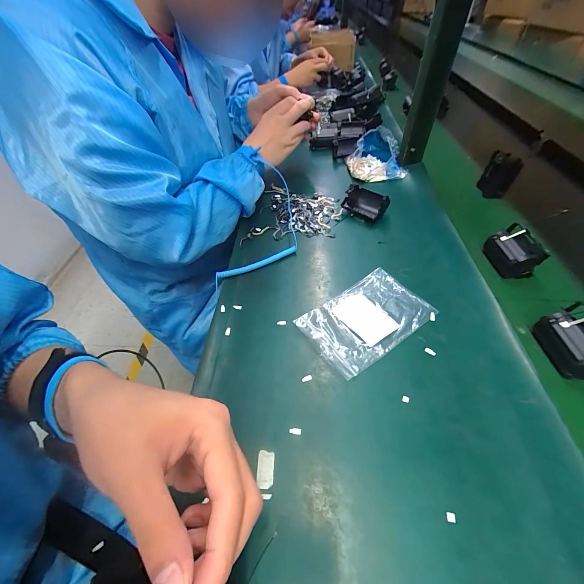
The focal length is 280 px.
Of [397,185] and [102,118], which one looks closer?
[102,118]

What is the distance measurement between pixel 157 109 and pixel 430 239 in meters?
0.437

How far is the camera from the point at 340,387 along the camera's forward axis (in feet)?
0.972

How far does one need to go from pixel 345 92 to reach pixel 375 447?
1.026 meters

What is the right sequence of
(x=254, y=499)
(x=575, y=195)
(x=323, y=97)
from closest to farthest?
(x=254, y=499)
(x=575, y=195)
(x=323, y=97)

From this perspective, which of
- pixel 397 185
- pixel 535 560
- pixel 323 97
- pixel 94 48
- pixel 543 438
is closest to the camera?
pixel 535 560

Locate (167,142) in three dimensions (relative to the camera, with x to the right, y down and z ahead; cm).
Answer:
(-17.3, -20.8, 38.5)

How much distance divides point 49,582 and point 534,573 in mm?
422

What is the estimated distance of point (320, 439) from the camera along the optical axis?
264 mm

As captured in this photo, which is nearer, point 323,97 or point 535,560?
point 535,560

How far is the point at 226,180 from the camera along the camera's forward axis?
439 millimetres

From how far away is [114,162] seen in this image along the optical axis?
32.9 centimetres

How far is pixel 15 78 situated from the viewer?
0.300 meters

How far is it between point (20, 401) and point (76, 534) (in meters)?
0.160

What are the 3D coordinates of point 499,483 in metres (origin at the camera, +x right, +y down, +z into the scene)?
(0.176, 0.162, 0.235)

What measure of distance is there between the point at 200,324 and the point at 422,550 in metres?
0.493

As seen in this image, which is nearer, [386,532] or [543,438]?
[386,532]

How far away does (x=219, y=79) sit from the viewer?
548 millimetres

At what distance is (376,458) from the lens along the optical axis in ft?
0.832

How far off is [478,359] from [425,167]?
0.428m

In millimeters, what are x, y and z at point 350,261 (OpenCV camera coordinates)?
(90, -46, 422)

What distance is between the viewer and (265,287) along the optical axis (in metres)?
0.403

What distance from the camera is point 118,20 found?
334 mm
